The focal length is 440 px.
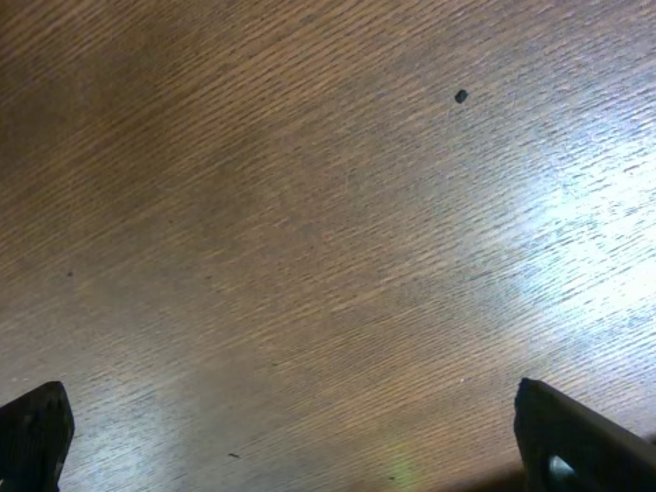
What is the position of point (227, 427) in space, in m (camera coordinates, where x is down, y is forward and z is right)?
(0.091, 0.218, -0.050)

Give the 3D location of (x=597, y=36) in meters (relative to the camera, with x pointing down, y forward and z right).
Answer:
(-0.074, 0.165, 0.094)

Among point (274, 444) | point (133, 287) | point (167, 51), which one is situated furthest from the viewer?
point (274, 444)

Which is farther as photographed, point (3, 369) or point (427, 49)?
point (3, 369)

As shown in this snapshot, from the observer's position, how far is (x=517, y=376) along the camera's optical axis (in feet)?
0.693

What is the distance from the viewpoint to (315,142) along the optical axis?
0.173 m

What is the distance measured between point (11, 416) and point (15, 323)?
0.154 meters

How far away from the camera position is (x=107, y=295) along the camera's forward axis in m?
0.192

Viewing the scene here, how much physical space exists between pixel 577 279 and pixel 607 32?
9.5 centimetres

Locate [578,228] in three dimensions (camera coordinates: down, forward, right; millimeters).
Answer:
(-7, 188, 100)

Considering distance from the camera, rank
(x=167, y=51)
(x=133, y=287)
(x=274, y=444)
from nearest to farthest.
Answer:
1. (x=167, y=51)
2. (x=133, y=287)
3. (x=274, y=444)

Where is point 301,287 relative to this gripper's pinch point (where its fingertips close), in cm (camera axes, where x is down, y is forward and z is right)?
(-1.6, 9.9, -0.2)

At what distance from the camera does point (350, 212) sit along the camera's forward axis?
18.3 centimetres

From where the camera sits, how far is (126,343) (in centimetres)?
20.1

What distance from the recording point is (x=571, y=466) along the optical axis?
0.077 meters

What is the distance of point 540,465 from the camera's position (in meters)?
0.086

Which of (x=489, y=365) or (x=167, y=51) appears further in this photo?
(x=489, y=365)

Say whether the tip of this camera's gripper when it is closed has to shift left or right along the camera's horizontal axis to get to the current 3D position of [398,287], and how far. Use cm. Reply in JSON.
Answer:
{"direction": "right", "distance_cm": 4.0}

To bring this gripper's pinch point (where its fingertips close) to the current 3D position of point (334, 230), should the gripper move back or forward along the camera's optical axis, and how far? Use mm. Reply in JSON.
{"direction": "forward", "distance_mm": 91}

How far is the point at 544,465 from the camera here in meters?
0.085

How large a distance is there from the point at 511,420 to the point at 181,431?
0.162m

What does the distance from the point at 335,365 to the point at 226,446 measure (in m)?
0.074

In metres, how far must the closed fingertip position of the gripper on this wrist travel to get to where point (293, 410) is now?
0.129

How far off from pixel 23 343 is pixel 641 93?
28.1cm

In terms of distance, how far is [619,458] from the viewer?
6.8cm

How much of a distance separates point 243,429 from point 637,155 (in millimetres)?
207

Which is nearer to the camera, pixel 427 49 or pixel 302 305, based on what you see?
pixel 427 49
